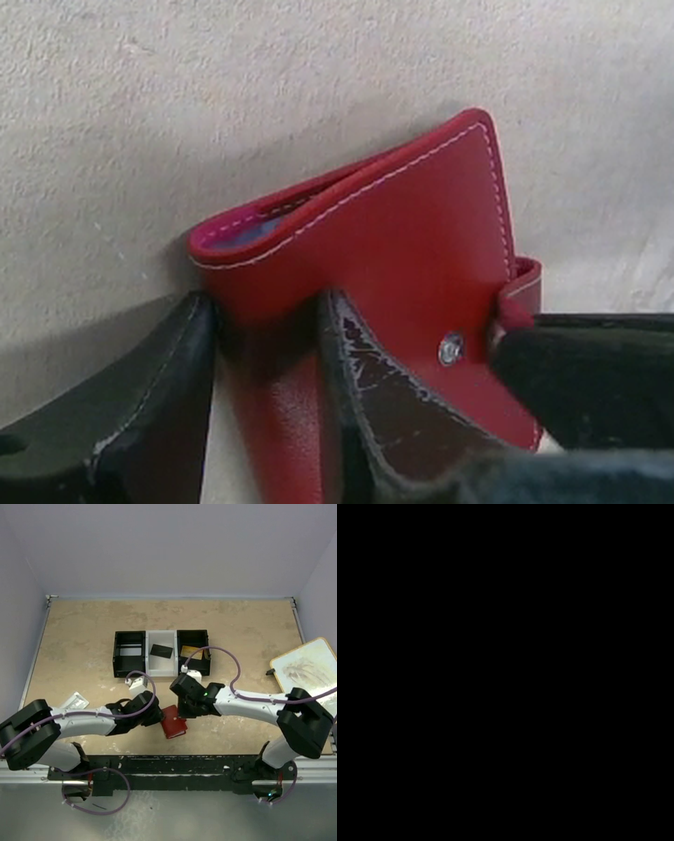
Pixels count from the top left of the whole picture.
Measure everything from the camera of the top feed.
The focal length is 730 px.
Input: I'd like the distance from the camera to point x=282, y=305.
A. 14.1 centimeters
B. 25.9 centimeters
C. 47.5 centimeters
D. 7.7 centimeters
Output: A
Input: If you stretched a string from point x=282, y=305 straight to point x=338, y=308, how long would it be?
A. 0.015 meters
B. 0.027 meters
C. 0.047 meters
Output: A
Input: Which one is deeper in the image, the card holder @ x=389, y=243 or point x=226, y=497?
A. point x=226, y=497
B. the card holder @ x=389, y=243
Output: A
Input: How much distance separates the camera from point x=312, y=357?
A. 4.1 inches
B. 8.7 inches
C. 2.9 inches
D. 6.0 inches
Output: D
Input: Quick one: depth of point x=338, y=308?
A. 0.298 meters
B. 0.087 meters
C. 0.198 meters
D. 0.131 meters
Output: D
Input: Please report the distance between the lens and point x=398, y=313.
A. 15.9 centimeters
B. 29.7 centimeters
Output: A
